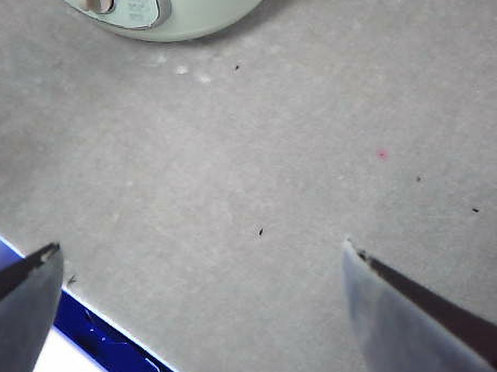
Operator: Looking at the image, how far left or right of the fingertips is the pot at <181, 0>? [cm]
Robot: 2.3 cm to the left.
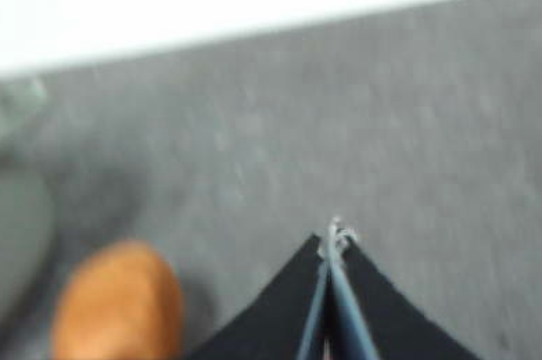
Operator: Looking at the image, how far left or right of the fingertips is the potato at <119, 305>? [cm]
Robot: 10.2 cm to the left.
